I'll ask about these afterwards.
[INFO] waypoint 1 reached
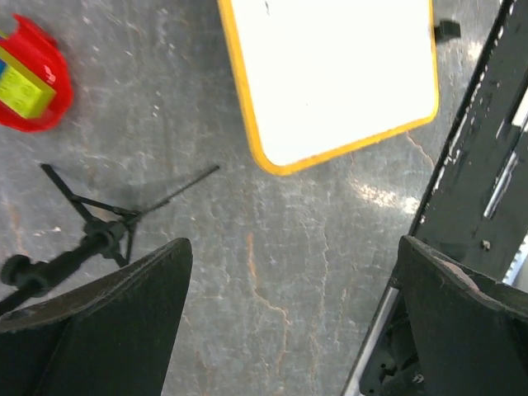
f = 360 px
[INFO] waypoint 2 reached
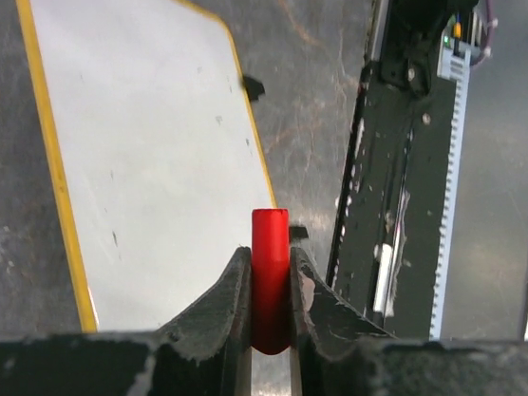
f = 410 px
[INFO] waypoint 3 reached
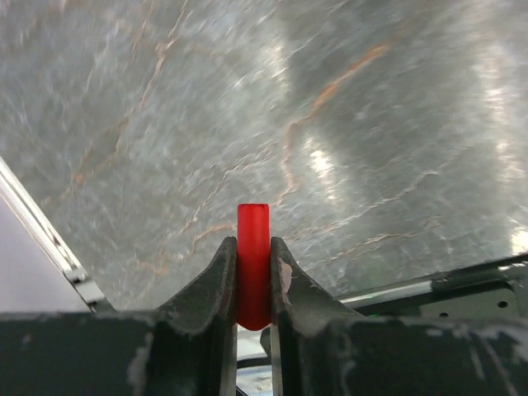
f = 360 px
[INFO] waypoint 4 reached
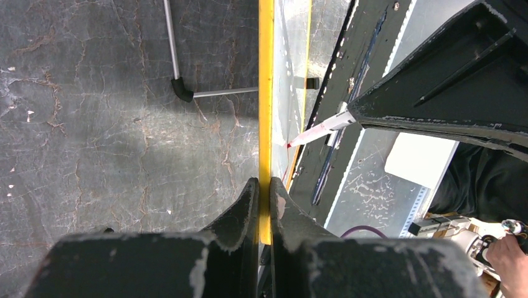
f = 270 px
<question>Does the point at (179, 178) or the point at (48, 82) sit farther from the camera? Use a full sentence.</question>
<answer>Comparing how far the point at (179, 178) and the point at (48, 82) are from the camera, the farther is the point at (179, 178).</answer>
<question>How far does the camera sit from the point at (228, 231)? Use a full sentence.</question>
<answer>In this image, the depth of the point at (228, 231) is roughly 3.1 inches.</answer>
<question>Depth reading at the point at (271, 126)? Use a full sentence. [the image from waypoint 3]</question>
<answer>Seen from the camera, the point at (271, 126) lies at a depth of 9.2 inches.</answer>
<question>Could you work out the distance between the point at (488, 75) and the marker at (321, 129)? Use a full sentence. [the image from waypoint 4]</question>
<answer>The Euclidean distance from the point at (488, 75) to the marker at (321, 129) measures 3.6 inches.</answer>
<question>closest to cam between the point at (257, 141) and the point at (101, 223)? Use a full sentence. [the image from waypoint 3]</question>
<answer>Of the point at (257, 141) and the point at (101, 223), the lower depth value goes to the point at (257, 141).</answer>
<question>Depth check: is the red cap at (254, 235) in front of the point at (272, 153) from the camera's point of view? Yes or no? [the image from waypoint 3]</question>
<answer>Yes.</answer>
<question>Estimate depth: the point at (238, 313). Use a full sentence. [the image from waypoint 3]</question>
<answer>The camera is separated from the point at (238, 313) by 4.6 inches.</answer>
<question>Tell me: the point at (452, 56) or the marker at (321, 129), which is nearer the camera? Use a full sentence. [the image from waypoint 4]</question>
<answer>Of the point at (452, 56) and the marker at (321, 129), the one in front from the camera's view is the point at (452, 56).</answer>
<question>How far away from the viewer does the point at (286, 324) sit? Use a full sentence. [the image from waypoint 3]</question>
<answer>Measured from the camera, the point at (286, 324) is 2.6 inches away.</answer>
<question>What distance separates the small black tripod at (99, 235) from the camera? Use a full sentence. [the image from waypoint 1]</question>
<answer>Judging by eye, the small black tripod at (99, 235) is 13.2 inches from the camera.</answer>
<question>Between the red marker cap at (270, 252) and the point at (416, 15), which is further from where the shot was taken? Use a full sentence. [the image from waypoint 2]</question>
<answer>Ranking the point at (416, 15) and the red marker cap at (270, 252) by depth, the farther comes out as the point at (416, 15).</answer>
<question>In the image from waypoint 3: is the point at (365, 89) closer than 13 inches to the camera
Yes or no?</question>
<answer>Yes.</answer>
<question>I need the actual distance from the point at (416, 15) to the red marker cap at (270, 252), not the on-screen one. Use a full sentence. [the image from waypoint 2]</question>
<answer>A string stretched from the point at (416, 15) to the red marker cap at (270, 252) would measure 17.5 inches.</answer>
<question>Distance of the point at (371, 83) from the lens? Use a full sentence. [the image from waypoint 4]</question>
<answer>In camera coordinates, the point at (371, 83) has a depth of 16.5 inches.</answer>
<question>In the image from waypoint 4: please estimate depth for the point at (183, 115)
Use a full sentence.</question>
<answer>From the lens, the point at (183, 115) is about 10.5 inches away.</answer>
